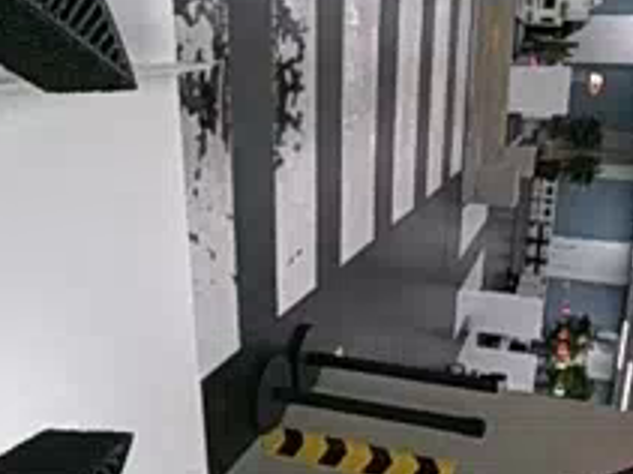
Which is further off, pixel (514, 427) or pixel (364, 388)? Pixel (364, 388)
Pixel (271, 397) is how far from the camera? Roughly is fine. 264 centimetres
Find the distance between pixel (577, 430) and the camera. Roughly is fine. 273 centimetres
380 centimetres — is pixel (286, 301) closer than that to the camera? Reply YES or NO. YES
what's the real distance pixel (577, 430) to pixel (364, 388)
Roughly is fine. 103 centimetres
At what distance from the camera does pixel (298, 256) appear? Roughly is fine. 286 centimetres
